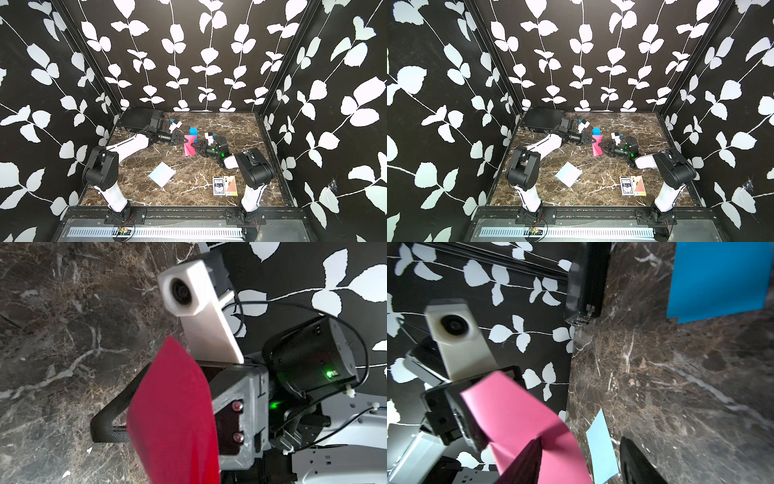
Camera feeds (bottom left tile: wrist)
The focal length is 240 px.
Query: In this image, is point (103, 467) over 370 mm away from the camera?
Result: No.
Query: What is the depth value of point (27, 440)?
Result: In this image, the depth of point (27, 440) is roughly 201 mm.
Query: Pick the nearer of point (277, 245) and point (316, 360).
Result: Of point (277, 245) and point (316, 360), nearest the camera position is point (316, 360).
